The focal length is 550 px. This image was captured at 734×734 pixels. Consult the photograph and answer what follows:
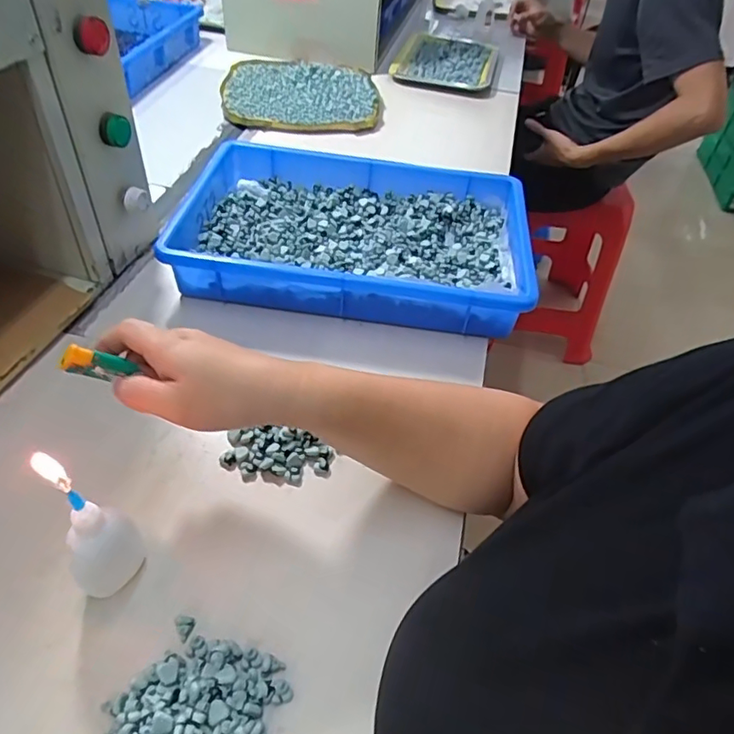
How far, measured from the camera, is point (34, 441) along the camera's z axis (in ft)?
1.390

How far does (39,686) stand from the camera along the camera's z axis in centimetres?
32.7

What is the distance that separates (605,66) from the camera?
1.153 meters

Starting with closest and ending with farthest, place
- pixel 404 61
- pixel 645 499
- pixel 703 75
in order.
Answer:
pixel 645 499 < pixel 703 75 < pixel 404 61

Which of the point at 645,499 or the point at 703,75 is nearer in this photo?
the point at 645,499

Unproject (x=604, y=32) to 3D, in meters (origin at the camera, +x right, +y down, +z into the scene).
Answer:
(0.479, -0.673, 1.114)

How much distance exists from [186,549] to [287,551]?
7.1 cm

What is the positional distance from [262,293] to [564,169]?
0.964 meters

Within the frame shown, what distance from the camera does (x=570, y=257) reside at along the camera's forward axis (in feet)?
6.204

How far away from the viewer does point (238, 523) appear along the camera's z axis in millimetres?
407

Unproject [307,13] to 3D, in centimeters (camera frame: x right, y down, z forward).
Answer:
(-10.9, -64.9, 101.5)

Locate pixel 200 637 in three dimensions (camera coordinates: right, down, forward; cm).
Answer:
(-10.5, 17.0, 34.8)

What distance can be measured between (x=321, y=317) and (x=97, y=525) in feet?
0.992

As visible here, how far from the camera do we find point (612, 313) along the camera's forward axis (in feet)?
5.378

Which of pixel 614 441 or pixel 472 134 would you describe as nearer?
pixel 614 441

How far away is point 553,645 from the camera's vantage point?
20.2 cm

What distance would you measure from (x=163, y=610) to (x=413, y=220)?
1.628 feet

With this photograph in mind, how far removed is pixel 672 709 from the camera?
0.147 metres

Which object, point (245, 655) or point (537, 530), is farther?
point (245, 655)

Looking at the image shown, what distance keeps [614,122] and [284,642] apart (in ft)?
4.080

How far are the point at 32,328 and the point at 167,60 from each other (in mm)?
690

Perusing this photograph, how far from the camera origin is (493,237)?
2.126 ft

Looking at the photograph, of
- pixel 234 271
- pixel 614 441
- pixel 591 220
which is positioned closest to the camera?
pixel 614 441
